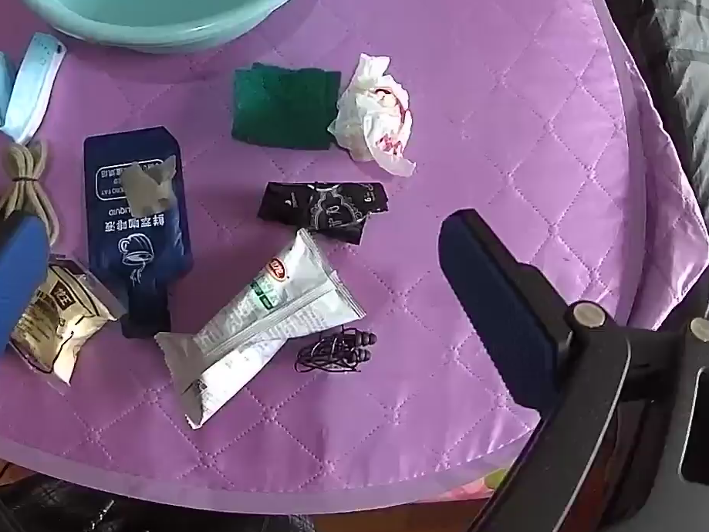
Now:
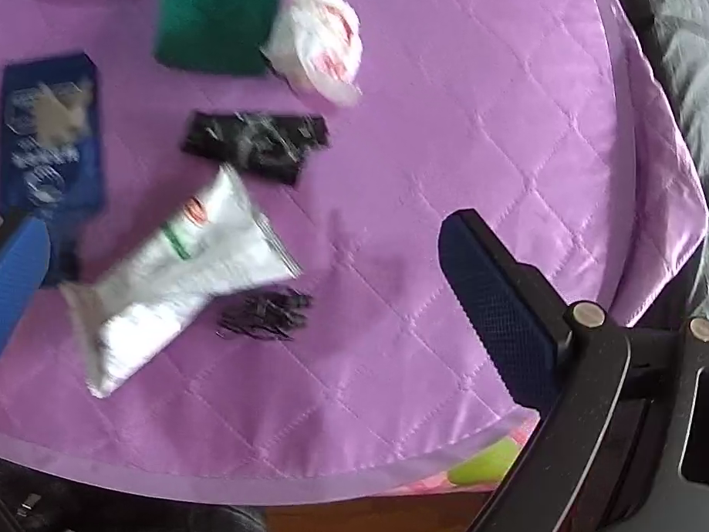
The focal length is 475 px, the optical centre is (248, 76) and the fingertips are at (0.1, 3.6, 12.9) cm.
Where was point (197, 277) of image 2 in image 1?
[280, 324]
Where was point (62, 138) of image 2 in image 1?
[152, 208]
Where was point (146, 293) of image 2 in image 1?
[239, 340]
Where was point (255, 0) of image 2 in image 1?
[318, 80]
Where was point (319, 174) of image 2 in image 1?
[378, 232]
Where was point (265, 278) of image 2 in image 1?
[337, 322]
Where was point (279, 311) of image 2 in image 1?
[348, 348]
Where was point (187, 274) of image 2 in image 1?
[272, 322]
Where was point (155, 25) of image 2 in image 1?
[230, 104]
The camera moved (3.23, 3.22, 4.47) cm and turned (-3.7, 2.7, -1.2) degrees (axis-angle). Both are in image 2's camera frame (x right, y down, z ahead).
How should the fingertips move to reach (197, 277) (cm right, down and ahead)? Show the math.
Same point in image 1: (280, 324)
Lens distortion: too large to triangulate
Estimated depth ≈ 22.9 cm
Right of the camera ≈ -2.6 cm
Down from the camera ≈ 10.4 cm
Offset = (right, down, depth) - fingertips = (-2.6, 10.4, 22.9) - (0.1, 3.6, 12.9) = (-2.7, 6.8, 10.0) cm
Between the fingers? no
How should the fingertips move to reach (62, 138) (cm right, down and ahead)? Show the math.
Same point in image 1: (152, 208)
Lens distortion: too large to triangulate
Estimated depth ≈ 28.1 cm
Right of the camera ≈ -11.7 cm
Down from the camera ≈ 3.9 cm
Offset = (right, down, depth) - fingertips = (-11.7, 3.9, 28.1) - (0.1, 3.6, 12.9) = (-11.8, 0.3, 15.2) cm
Between the fingers? no
